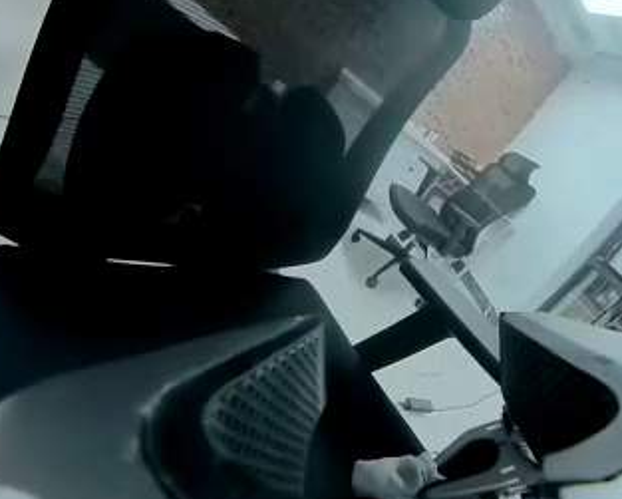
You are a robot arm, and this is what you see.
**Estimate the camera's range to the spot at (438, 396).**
1.35 metres

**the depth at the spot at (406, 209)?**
1.62 metres

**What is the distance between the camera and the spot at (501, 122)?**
2.38 metres

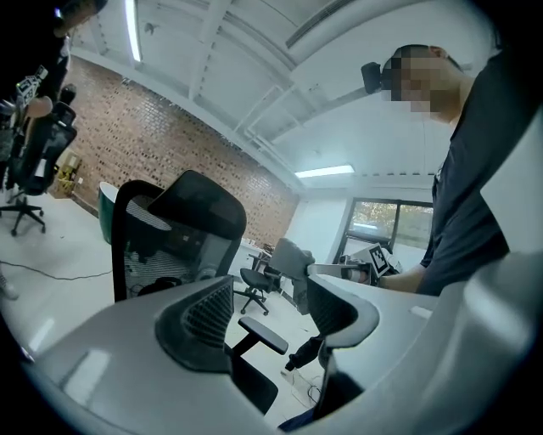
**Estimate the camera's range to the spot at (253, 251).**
2.37 metres

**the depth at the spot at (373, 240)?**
2.08 metres

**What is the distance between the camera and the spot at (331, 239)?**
2.45 metres

